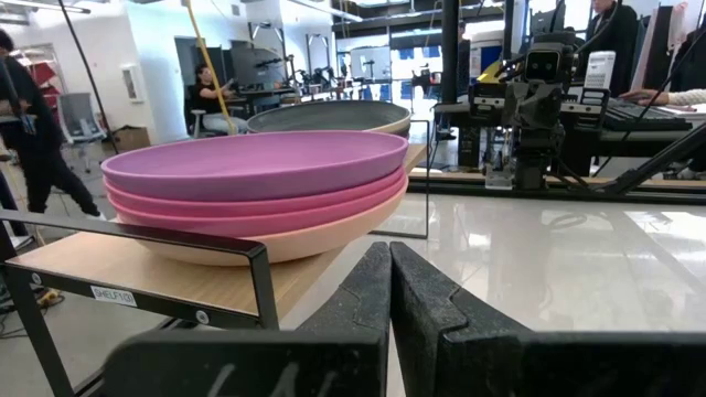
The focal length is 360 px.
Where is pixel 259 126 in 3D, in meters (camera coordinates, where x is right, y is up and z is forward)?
(-0.118, 0.093, 0.439)

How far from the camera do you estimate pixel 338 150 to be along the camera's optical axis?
301 millimetres

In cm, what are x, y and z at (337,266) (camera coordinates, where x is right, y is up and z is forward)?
(-2.7, -9.1, 50.8)

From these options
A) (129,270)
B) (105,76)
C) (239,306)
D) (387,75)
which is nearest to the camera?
(239,306)

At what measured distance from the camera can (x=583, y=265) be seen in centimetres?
46.0

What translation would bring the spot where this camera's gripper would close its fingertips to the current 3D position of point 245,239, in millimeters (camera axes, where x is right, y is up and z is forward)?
(-59, 2, 50)

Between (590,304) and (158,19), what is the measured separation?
6.35 meters

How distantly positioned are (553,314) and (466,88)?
1020 mm

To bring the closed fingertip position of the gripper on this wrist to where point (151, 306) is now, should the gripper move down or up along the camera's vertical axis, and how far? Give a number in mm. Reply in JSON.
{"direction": "down", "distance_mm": 34}

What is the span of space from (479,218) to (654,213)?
0.28 metres

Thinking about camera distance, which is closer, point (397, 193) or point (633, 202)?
point (397, 193)

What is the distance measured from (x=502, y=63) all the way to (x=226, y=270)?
122.2cm

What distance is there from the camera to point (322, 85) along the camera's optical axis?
4.80m

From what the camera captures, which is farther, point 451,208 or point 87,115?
point 87,115

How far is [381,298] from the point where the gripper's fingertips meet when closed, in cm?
3.9

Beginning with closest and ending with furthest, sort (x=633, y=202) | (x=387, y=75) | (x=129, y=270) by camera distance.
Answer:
(x=129, y=270) → (x=633, y=202) → (x=387, y=75)

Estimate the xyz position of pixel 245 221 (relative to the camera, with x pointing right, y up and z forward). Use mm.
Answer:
(-50, -9, 162)

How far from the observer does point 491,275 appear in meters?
0.45

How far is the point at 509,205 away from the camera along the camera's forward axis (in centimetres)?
66.7

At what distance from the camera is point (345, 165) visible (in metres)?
0.18

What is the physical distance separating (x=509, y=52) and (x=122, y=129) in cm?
589.5

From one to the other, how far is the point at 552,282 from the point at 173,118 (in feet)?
20.03

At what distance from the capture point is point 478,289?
0.43 meters

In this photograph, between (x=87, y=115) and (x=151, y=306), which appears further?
(x=87, y=115)

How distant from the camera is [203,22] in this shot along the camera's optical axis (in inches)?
192.55

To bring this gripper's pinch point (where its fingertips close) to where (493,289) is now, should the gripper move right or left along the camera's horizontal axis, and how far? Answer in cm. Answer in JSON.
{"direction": "right", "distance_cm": 15.5}

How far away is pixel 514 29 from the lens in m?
1.09
